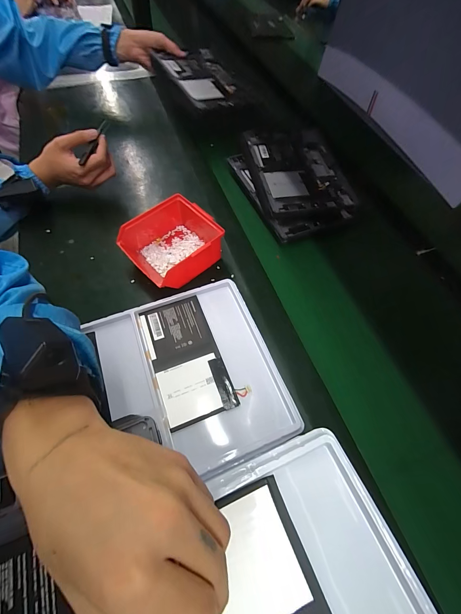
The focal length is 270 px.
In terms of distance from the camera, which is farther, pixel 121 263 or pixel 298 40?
pixel 298 40

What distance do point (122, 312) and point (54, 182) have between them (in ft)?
1.040

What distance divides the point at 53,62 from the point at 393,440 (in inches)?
41.97

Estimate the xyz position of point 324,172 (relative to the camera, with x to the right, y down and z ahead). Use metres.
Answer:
(0.191, -0.272, 0.557)

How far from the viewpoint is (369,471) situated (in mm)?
323

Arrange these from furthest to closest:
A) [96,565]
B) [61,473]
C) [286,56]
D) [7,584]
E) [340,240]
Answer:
[286,56]
[340,240]
[7,584]
[61,473]
[96,565]

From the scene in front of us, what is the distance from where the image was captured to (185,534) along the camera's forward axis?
136mm

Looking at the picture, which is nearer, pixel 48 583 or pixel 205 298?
pixel 48 583

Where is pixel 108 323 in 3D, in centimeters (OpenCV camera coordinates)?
(-17.8, 2.5, 40.1)

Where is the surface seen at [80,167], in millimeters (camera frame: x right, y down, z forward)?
(-257, -239, 471)

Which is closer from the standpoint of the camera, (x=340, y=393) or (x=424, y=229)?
(x=340, y=393)

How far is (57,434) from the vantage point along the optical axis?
170 millimetres

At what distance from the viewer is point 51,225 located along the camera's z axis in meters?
0.509

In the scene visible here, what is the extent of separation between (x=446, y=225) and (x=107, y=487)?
2.322 ft

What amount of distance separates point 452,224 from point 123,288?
0.649m

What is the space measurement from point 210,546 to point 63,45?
0.971 m

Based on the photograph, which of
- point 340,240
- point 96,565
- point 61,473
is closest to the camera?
point 96,565

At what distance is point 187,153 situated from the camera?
63.1 centimetres

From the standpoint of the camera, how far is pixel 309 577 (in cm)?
19.7

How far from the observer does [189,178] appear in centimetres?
59.1

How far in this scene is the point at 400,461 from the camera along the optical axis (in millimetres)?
344

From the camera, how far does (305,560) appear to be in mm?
202

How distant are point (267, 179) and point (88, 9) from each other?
1323 millimetres
